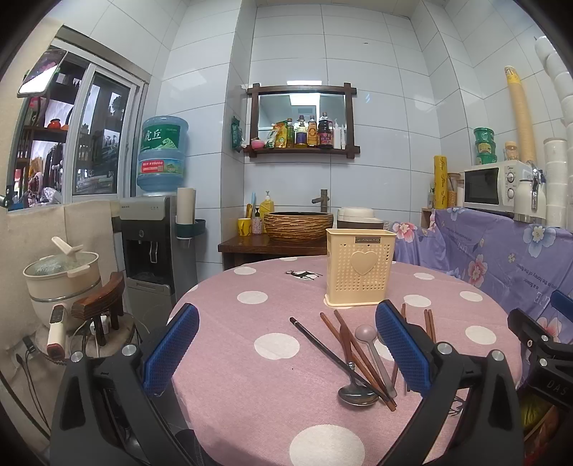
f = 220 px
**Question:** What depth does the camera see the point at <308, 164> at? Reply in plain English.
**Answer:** Along the camera's viewing axis, the point at <308, 164> is 1.398 m out.

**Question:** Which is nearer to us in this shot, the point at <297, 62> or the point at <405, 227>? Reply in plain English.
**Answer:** Checking the point at <297, 62> against the point at <405, 227>, the one with less depth is the point at <405, 227>.

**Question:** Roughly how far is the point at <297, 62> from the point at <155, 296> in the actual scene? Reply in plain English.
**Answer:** The real-world distance between the point at <297, 62> and the point at <155, 296> is approximately 1.801 m.

